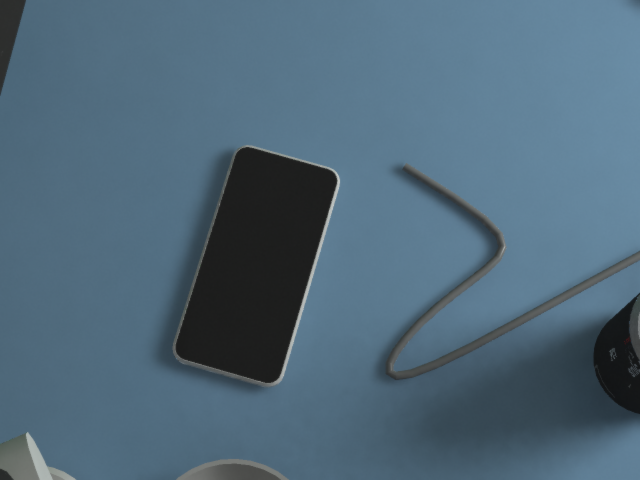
1. How wide is the phone where the fingers would close on it?
About 76 mm across.
2. How long is the phone, as best you can tell?
About 160 mm, I think.
